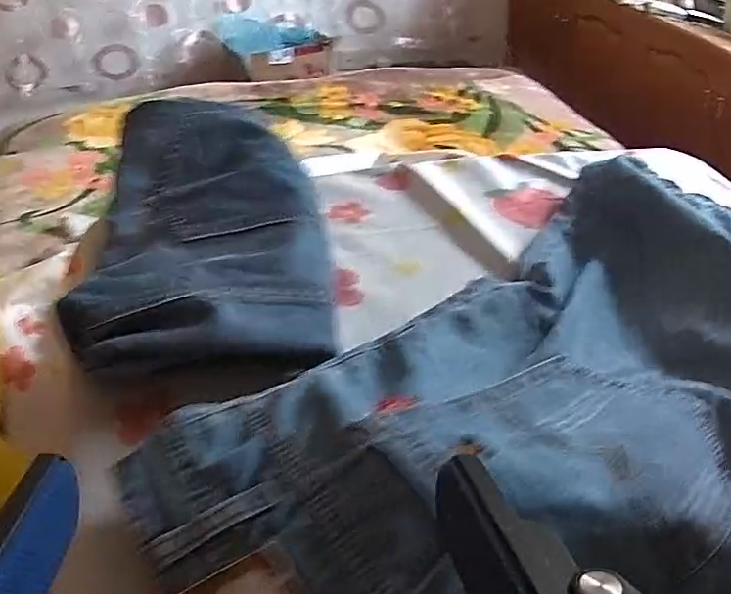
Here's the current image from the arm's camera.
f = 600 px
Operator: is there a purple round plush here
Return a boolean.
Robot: false
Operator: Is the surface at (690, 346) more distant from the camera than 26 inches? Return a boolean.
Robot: false
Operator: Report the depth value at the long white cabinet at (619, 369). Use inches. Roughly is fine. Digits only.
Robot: no long white cabinet in this image
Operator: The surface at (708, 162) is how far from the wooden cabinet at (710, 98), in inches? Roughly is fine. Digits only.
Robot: 7
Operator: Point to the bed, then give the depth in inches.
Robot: (397, 244), 18 inches
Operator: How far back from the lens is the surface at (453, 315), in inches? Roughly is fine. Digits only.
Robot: 13
